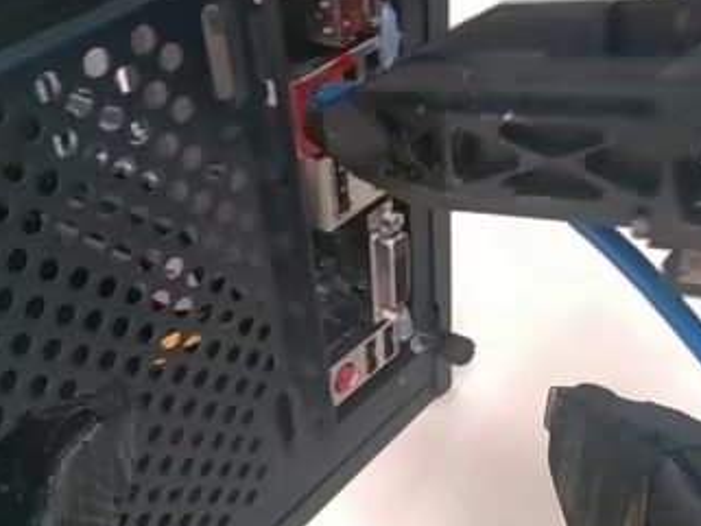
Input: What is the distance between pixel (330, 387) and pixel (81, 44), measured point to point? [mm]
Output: 130 millimetres
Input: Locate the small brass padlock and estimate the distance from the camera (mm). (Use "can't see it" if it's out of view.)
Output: can't see it
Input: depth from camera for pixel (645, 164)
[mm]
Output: 140 millimetres
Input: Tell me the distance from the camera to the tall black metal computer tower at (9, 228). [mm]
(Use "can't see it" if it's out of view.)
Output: 144 millimetres
